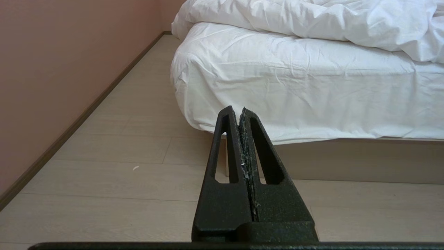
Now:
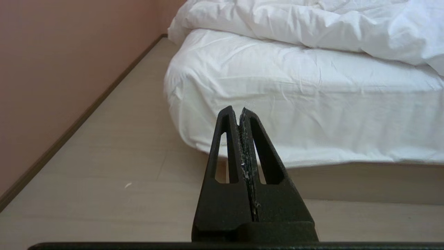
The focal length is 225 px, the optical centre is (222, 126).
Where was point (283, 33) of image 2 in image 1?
[277, 24]
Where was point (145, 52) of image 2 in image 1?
[148, 48]
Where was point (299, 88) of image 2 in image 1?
[290, 71]
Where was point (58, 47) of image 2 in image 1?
[68, 41]
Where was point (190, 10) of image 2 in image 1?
[193, 5]
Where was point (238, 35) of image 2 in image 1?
[237, 27]
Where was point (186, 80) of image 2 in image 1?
[191, 65]
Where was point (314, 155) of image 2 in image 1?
[305, 133]
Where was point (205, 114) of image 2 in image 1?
[208, 97]
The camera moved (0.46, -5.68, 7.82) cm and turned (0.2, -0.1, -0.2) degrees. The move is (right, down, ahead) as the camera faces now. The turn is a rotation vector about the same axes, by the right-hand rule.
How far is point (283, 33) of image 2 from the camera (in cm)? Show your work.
Match in image 1: (277, 24)
Lens distortion: small
With the camera's turn undone = (277, 24) rotated by (-0.2, 0.1, 0.2) degrees = (278, 25)
Parallax in y = 25 - 33 = -8 px, too small to triangulate
Estimated depth ≈ 64.7 cm
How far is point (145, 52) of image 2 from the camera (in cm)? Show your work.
Match in image 1: (148, 48)
Lens distortion: small
With the camera's turn undone = (148, 48) rotated by (-0.2, 0.1, 0.2) degrees = (149, 49)
Parallax in x = 149 - 145 = 4 px, too small to triangulate
Estimated depth ≈ 217.9 cm
